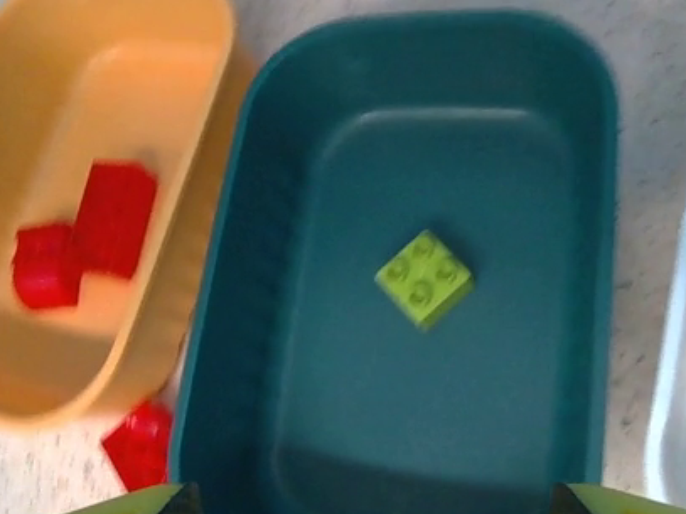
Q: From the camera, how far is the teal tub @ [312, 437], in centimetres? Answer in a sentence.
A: Looking through the camera, the teal tub @ [312, 437] is about 31.2cm away.
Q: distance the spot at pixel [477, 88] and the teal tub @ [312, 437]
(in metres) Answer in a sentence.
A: The straight-line distance between the spot at pixel [477, 88] and the teal tub @ [312, 437] is 0.188m.
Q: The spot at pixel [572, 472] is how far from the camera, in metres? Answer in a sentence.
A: The distance from the camera to the spot at pixel [572, 472] is 0.254m.
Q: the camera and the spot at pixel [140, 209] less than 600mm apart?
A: yes
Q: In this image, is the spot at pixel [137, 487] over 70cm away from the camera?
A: no
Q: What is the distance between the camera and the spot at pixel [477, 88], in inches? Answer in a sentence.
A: From the viewpoint of this photo, the spot at pixel [477, 88] is 12.8in away.
